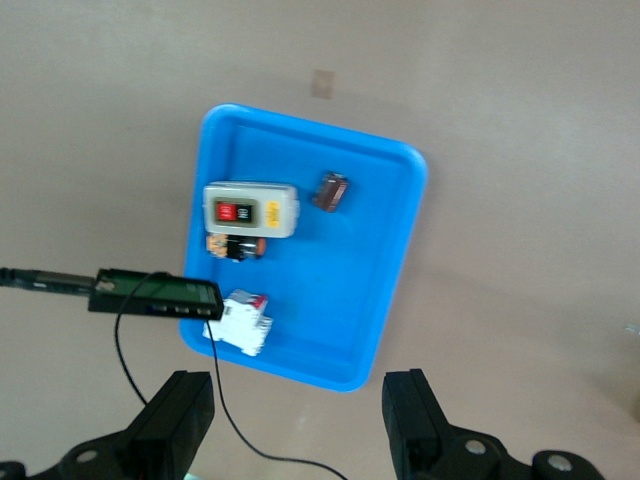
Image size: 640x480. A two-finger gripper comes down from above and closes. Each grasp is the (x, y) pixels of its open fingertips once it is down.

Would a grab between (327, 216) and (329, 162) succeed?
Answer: Yes

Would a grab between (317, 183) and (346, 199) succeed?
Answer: Yes

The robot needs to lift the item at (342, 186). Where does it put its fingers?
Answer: [[314, 180], [349, 200]]

